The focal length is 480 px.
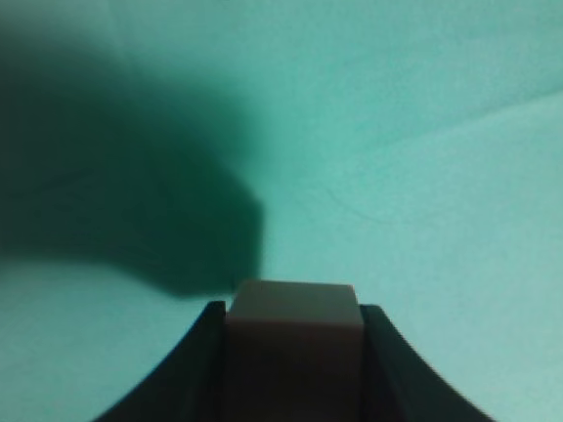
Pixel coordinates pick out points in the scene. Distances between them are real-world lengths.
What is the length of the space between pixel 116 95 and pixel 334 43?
0.226ft

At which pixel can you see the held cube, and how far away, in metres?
[293, 357], 0.103 metres

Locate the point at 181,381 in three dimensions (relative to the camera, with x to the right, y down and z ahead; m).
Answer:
(-0.017, 0.029, 0.084)

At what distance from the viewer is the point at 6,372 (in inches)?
6.33

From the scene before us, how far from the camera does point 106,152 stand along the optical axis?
150mm

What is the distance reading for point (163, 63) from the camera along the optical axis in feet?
0.480

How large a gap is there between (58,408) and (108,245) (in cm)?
5.9

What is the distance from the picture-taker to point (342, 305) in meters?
0.113

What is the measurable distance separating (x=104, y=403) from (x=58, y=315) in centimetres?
3.5

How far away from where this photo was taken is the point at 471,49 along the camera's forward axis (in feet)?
0.504

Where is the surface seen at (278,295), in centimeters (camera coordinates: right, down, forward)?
(-0.1, 2.1, 11.7)

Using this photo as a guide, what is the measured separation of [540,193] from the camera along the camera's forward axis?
0.546 ft

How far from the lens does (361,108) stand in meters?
0.154

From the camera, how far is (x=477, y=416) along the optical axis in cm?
7.4

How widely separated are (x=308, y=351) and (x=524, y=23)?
5.08 inches

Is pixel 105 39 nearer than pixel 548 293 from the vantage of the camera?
Yes
